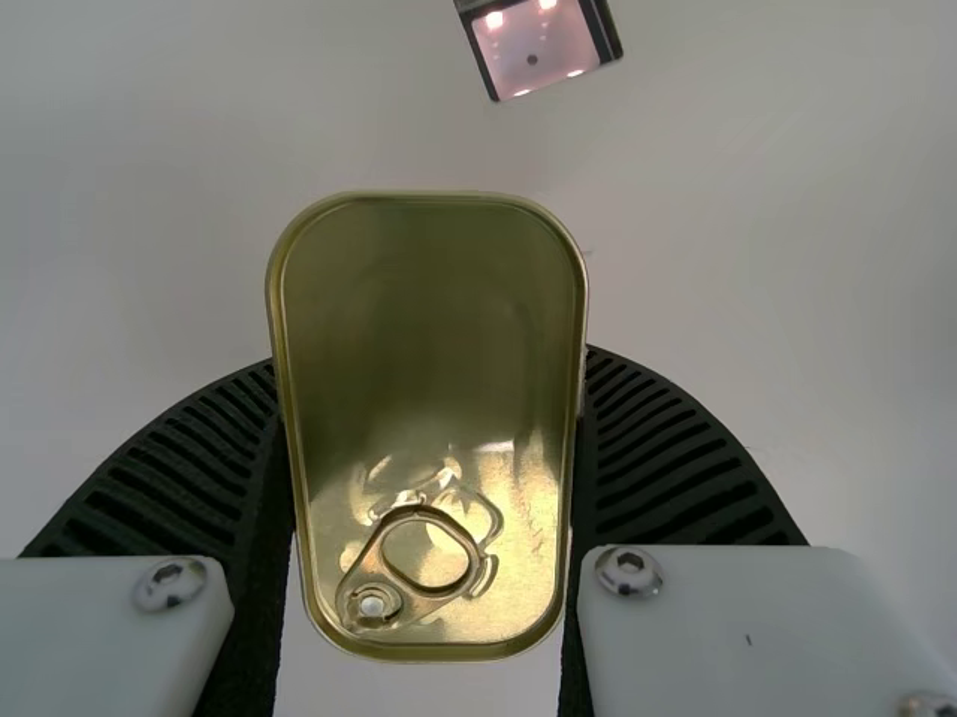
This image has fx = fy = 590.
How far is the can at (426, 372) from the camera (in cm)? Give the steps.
Real size ≈ 8.9 cm
Edges: (426, 193), (426, 660)
Size in pixels = 660 − 193 = 467 px
Depth = focal length × real size / size in pixels = 590 × 8.9 / 467 = 11.2 cm
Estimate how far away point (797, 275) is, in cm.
26.8
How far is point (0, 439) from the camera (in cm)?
23.7
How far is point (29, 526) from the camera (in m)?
0.240
